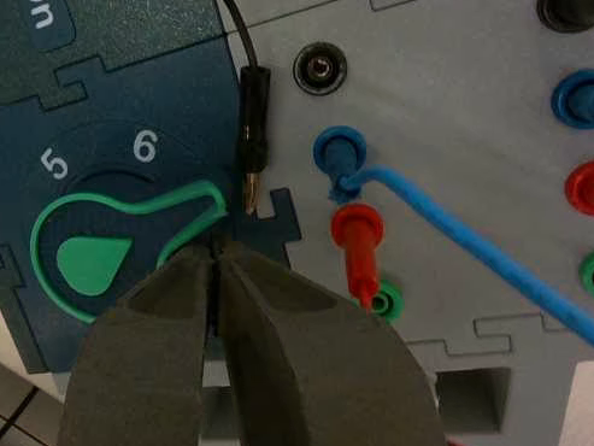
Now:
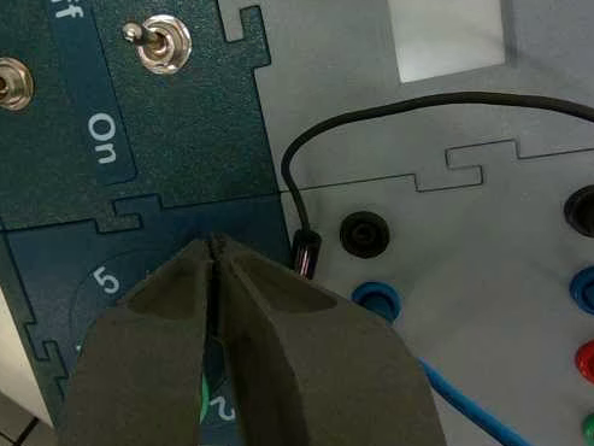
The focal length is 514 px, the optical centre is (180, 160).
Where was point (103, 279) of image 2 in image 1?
[50, 163]
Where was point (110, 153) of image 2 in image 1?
[46, 15]
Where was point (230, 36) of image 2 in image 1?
out of view
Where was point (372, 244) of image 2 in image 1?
[330, 78]
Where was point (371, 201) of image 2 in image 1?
[324, 30]
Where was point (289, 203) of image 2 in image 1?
[237, 43]
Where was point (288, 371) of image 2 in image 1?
on the gripper
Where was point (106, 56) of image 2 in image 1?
out of view
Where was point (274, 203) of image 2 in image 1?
[221, 48]
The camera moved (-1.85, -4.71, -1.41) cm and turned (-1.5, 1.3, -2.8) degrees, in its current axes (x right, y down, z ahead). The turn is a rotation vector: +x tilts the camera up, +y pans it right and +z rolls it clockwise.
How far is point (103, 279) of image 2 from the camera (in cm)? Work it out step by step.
Match in image 1: (50, 163)
Lens distortion: small
Corrected for the turn = (50, 163) rotated by (1.5, -1.3, 2.8) degrees = (38, 143)
Shift in y = 143 - 279 = -136 px
Pixels from centre = 143 - 160 = -17 px
Depth = (focal length × move down - pixels from centre × move ahead) / shift = (514 × (-4.71) - (-17) × (-1.41)) / (-136) = (-2420.94 - 23.97) / (-136) = -2444.91 / (-136) = 18.0 cm
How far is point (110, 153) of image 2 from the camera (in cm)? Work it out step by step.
Match in image 1: (46, 15)
Lens distortion: small
Corrected for the turn = (46, 15) rotated by (1.5, -1.3, 2.8) degrees = (40, -7)
Shift in y = -7 - 153 = -160 px
Pixels from centre = -7 - 160 = -167 px
Depth = (focal length × move down - pixels from centre × move ahead) / shift = (514 × (-4.71) - (-167) × (-1.41)) / (-160) = (-2420.94 - 235.47) / (-160) = -2656.41 / (-160) = 16.6 cm
